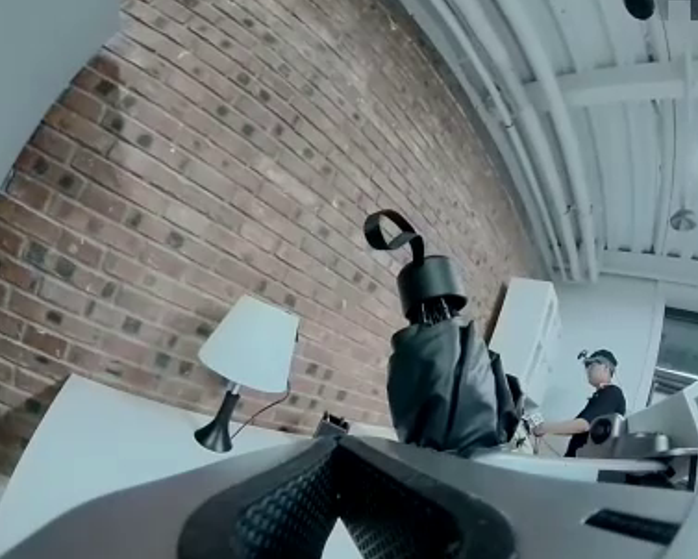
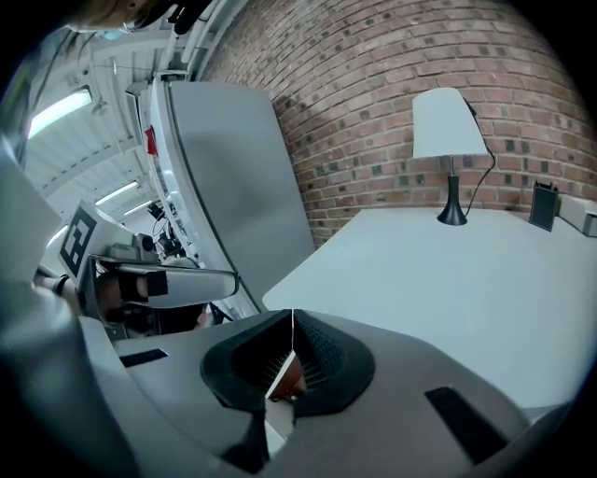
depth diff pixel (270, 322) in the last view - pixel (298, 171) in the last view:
-68.7 centimetres
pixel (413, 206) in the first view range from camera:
114.1 centimetres
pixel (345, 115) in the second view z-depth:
47.1 centimetres
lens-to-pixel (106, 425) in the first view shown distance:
39.3 centimetres
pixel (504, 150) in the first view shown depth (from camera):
165.3 centimetres
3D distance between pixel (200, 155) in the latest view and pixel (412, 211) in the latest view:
80.3 centimetres
